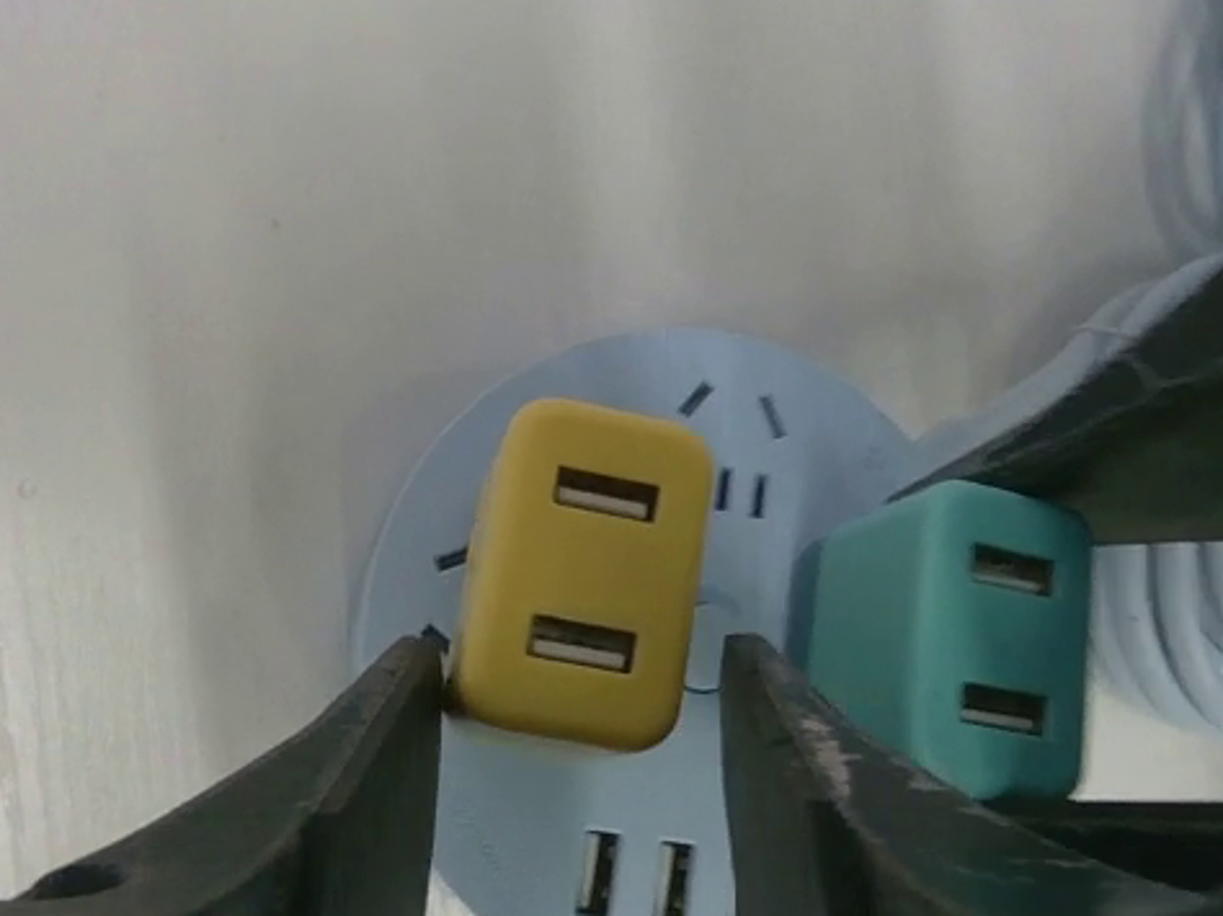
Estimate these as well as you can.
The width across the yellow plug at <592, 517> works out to 2.7 cm.
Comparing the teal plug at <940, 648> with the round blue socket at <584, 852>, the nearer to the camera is the teal plug.
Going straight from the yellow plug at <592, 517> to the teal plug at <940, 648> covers 4.7 cm.
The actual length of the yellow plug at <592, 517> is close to 3.8 cm.
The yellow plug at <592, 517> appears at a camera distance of 13.0 cm.
